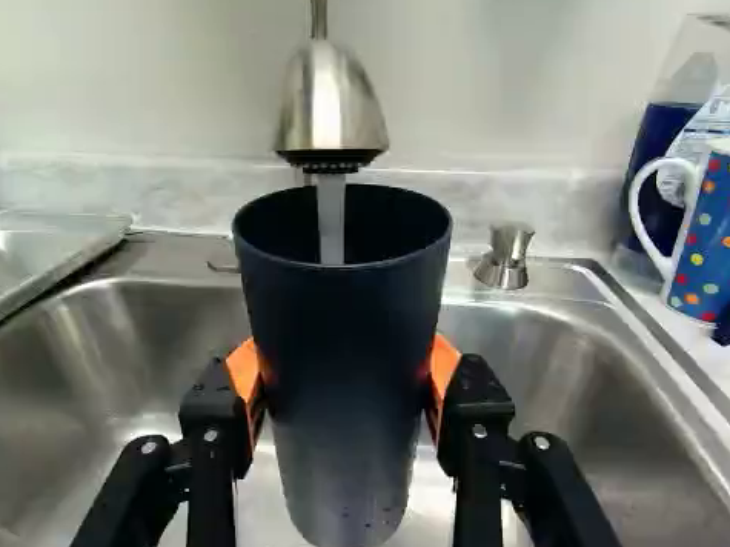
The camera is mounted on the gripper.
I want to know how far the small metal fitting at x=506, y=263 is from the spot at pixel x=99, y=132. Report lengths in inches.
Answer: Approx. 20.8 inches
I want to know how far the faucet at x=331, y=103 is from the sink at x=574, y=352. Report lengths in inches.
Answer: Approx. 12.3 inches
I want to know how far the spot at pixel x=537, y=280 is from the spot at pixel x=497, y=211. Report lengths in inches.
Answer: Approx. 3.9 inches
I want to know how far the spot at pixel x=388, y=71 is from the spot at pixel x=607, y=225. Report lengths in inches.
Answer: Approx. 12.2 inches
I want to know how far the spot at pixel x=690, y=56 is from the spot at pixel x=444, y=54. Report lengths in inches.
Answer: Approx. 9.7 inches
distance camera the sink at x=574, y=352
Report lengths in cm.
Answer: Approx. 34.3 centimeters
